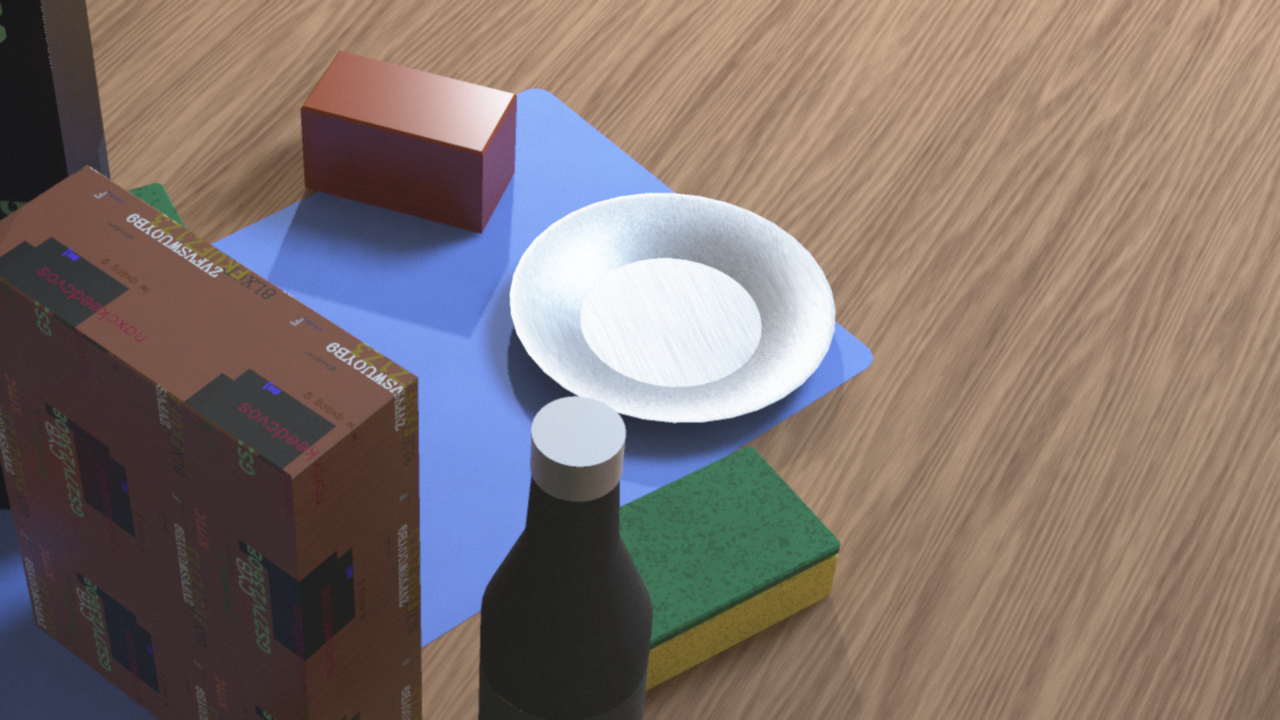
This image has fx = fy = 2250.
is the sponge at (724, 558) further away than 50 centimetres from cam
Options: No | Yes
Yes
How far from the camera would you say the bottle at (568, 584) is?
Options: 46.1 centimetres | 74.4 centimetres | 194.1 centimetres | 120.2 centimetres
74.4 centimetres
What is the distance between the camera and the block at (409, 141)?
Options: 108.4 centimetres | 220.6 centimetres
108.4 centimetres
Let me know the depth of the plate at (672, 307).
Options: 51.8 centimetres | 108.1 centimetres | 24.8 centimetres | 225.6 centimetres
108.1 centimetres
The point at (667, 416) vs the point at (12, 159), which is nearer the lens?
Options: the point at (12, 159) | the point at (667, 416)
the point at (12, 159)
